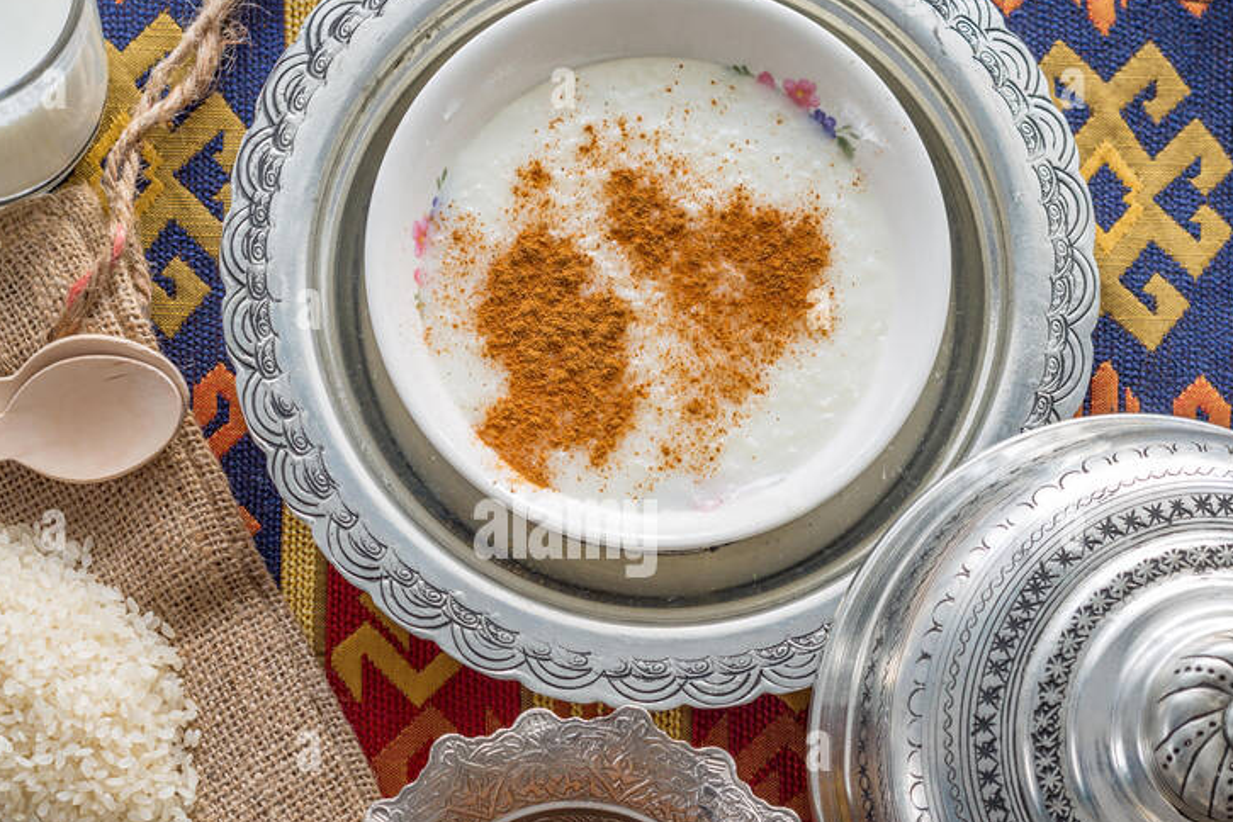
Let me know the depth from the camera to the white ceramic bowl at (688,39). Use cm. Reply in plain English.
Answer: The distance from the camera to the white ceramic bowl at (688,39) is 54.3 cm.
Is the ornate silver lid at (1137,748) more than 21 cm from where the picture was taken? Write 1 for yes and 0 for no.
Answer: 1
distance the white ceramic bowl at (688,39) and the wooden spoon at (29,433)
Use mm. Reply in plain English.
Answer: Measured point to point, the white ceramic bowl at (688,39) and the wooden spoon at (29,433) are 206 mm apart.
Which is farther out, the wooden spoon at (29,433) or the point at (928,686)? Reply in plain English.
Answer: For the wooden spoon at (29,433) versus the point at (928,686), the deeper object is the wooden spoon at (29,433).
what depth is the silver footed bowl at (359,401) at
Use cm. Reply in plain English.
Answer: Relative to the camera, the silver footed bowl at (359,401) sits at a depth of 54.2 cm.
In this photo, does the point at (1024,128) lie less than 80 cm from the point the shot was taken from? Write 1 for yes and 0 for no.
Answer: 1
